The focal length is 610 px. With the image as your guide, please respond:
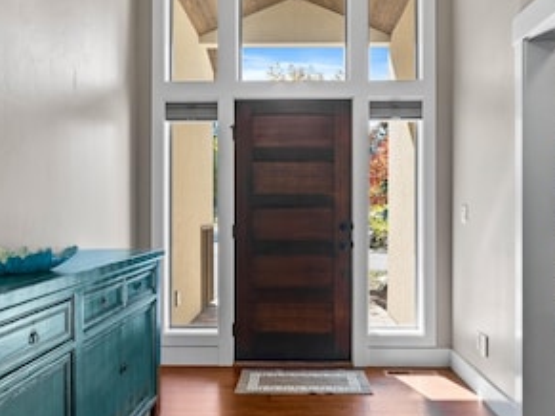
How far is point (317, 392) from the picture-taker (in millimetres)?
3832

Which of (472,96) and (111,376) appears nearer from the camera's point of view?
(111,376)

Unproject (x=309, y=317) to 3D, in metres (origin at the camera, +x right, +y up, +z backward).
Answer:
(0.25, -0.82, -4.52)

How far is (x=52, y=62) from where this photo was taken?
3040mm

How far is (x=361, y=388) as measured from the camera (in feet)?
12.8

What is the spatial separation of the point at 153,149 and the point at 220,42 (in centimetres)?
94

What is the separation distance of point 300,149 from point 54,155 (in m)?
1.93

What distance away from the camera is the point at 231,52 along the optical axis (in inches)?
179

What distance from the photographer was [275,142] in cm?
451

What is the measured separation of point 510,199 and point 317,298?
175 centimetres

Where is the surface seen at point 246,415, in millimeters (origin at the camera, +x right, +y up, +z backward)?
(-170, -1173, -3447)

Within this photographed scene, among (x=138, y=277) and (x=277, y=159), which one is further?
(x=277, y=159)

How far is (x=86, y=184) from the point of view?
11.6 feet

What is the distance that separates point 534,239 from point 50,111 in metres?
2.51

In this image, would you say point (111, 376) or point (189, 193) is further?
point (189, 193)

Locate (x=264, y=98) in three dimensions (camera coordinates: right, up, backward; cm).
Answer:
(-10, 81, -451)

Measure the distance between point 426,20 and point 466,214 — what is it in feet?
4.92

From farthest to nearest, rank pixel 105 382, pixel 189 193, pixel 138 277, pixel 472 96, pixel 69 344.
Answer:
1. pixel 189 193
2. pixel 472 96
3. pixel 138 277
4. pixel 105 382
5. pixel 69 344

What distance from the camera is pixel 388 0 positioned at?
15.1ft

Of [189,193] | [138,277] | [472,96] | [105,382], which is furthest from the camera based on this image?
[189,193]

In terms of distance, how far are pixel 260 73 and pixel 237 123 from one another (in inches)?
16.7

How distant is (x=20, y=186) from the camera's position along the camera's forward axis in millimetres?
2710

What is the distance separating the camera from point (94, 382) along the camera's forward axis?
2375 mm
